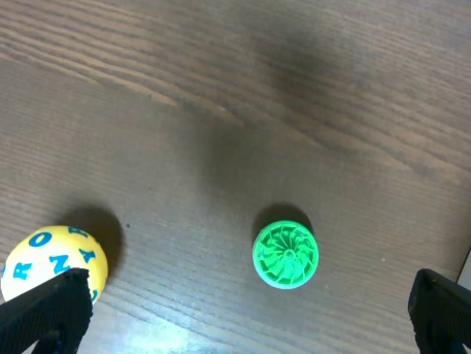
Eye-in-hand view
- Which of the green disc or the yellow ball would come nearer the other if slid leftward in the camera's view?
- the green disc
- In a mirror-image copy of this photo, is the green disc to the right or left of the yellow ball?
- left
